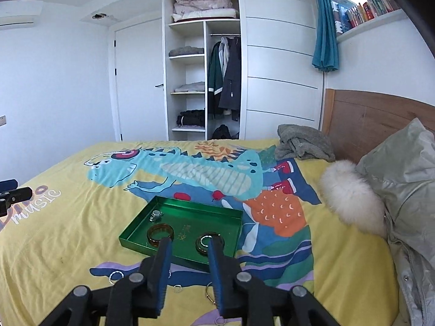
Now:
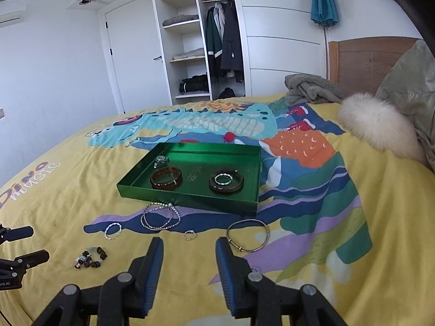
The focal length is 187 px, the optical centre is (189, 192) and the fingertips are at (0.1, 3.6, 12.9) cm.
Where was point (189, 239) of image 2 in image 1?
[177, 292]
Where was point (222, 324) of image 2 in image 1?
out of view
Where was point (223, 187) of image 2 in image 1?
[206, 249]
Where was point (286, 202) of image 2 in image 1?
[255, 267]
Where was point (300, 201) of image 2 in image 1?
[266, 267]
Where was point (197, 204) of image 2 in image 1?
[184, 262]
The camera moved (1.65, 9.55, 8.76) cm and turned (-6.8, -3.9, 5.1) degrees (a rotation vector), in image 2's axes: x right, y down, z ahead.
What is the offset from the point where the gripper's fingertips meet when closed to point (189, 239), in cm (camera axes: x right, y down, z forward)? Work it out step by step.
In image 1: (177, 292)
Lens distortion: too large to triangulate
Estimated depth ≈ 29.9 cm
Right of the camera ≈ 0.0 cm
Down from the camera ≈ 7.7 cm
Offset = (right, down, depth) − fingertips = (0.0, 7.7, 29.9) − (0.1, 3.6, 12.9) = (-0.1, 4.1, 17.0) cm
Between the fingers? no
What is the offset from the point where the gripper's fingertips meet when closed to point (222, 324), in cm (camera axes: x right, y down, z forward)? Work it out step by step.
In image 1: out of view, so can't triangulate
Estimated depth ≈ 17.9 cm
Right of the camera ≈ 3.9 cm
Down from the camera ≈ 15.7 cm
Offset = (right, down, depth) − fingertips = (3.9, 15.7, 17.9) − (0.1, 3.6, 12.9) = (3.8, 12.1, 5.0) cm
Between the fingers? no
